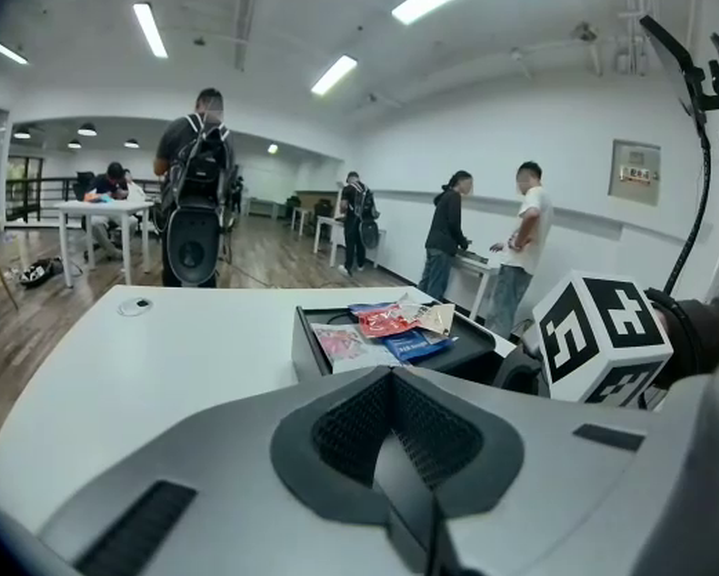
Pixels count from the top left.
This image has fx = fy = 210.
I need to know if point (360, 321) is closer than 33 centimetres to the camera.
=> Yes.
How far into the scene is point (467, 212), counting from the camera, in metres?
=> From the viewpoint of this photo, point (467, 212) is 2.314 metres away.
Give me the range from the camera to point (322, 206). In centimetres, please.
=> The depth of point (322, 206) is 485.4 centimetres.
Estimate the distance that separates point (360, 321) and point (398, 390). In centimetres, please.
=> In the real scene, point (360, 321) and point (398, 390) are separated by 14.3 centimetres, point to point.
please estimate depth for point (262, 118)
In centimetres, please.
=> Point (262, 118) is at a depth of 315.8 centimetres.
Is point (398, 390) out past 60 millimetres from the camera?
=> Yes.
